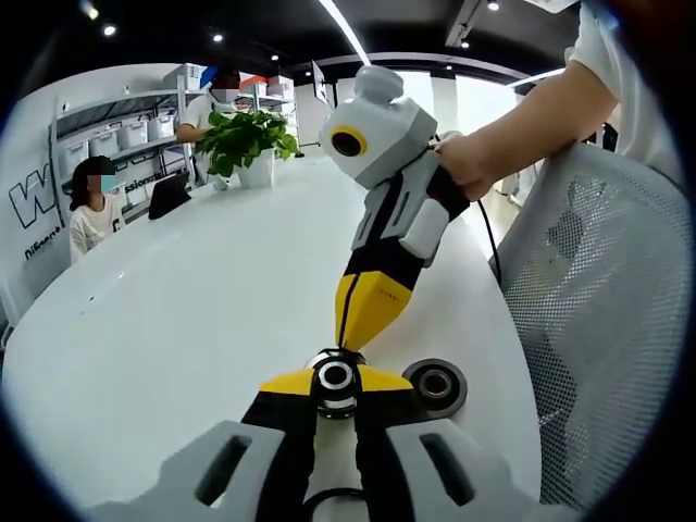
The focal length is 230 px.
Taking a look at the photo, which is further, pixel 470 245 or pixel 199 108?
pixel 199 108

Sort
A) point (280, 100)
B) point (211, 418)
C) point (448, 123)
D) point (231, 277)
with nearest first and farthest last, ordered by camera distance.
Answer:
point (211, 418)
point (231, 277)
point (280, 100)
point (448, 123)

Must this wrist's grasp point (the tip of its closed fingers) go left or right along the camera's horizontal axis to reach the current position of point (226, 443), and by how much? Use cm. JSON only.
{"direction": "left", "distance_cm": 3.7}

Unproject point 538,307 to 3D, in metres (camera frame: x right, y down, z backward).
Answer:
(0.197, 0.043, -0.168)

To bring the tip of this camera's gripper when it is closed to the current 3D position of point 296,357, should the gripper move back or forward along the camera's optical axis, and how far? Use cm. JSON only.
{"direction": "forward", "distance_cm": 4.2}

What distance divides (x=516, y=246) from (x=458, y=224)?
137 millimetres

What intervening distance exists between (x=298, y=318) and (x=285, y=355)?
0.040 metres

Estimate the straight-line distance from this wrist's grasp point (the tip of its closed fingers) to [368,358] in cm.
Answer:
4.1

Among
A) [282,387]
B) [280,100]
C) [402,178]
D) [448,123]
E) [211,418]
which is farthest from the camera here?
[448,123]

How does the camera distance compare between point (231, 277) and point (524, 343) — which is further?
point (231, 277)

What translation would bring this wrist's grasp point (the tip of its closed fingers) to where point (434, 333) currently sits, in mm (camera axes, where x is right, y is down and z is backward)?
(68, -4, -51)

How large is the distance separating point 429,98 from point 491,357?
5780mm

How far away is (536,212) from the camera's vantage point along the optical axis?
18.9 centimetres

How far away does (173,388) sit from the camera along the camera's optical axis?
0.124 metres

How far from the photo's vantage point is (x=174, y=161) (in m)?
2.063

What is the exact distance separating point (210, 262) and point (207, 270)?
0.022 m

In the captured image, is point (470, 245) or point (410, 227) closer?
point (410, 227)

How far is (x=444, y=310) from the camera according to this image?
18.7cm

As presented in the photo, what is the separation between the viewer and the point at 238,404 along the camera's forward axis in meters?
0.122

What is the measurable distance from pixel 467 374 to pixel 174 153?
3.231 m

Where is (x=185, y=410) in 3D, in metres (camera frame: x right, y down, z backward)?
(-0.114, 0.104, -0.110)

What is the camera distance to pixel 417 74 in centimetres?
375.7

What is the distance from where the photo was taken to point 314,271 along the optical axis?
0.839 feet

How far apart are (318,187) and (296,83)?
5.587m

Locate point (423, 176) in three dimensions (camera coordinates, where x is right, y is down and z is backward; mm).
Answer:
(49, -54, -129)

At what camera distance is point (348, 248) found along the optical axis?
0.296 meters

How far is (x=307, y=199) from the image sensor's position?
0.514 m
